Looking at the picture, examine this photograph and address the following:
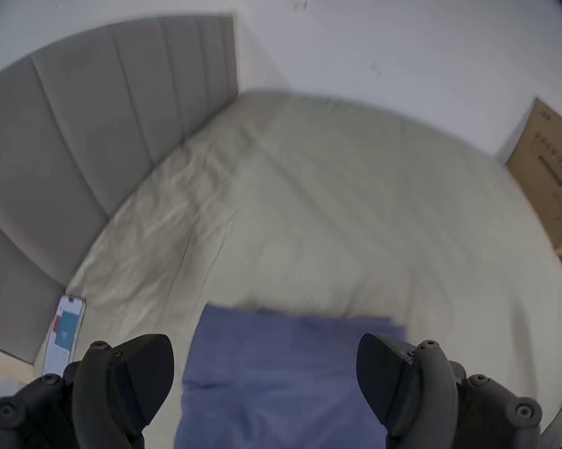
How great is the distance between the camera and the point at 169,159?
46.7 centimetres

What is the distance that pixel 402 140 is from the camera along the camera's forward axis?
65.0 centimetres

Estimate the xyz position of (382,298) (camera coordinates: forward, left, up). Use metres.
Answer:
(0.284, -0.154, -0.108)

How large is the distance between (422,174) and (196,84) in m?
0.71

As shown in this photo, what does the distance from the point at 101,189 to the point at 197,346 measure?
0.35m

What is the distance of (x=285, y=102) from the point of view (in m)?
0.76

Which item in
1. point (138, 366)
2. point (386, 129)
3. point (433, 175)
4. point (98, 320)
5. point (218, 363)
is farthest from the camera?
point (386, 129)

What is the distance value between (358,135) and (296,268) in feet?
1.68

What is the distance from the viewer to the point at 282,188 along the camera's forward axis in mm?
414

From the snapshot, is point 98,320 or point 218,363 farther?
point 98,320

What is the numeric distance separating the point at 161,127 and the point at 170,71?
0.506 ft

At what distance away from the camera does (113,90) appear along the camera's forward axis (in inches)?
10.38

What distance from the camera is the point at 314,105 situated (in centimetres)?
76.2

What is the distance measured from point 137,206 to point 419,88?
3.603 ft

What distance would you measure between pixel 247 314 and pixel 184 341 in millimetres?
95

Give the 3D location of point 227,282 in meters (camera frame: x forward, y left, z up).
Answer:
(0.283, 0.074, -0.081)

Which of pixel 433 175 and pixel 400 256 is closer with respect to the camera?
pixel 400 256

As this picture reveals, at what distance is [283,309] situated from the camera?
0.872 ft

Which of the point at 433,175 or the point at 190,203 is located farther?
the point at 433,175

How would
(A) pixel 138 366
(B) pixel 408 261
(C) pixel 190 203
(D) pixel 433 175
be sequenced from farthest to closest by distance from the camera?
(D) pixel 433 175 → (C) pixel 190 203 → (B) pixel 408 261 → (A) pixel 138 366

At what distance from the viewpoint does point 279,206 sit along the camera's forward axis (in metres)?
0.38

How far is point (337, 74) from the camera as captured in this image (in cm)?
74.7

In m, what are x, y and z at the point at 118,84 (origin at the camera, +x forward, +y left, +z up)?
(0.269, 0.302, 0.278)
